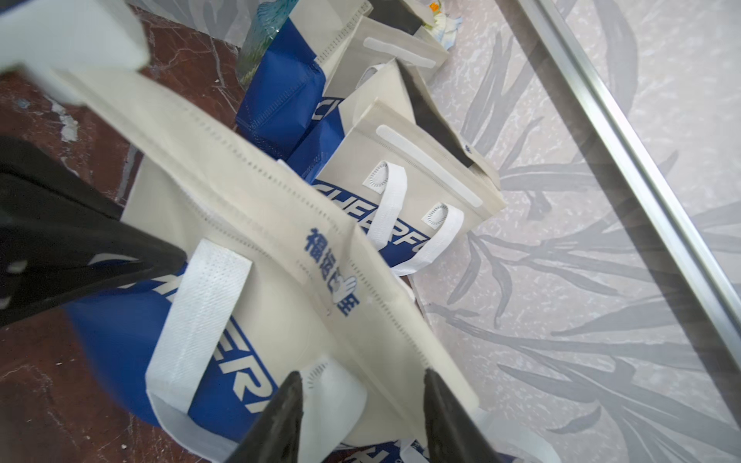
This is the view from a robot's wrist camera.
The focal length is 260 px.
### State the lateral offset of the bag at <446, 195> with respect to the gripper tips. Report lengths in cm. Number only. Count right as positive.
9

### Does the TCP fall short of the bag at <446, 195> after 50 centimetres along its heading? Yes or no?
No

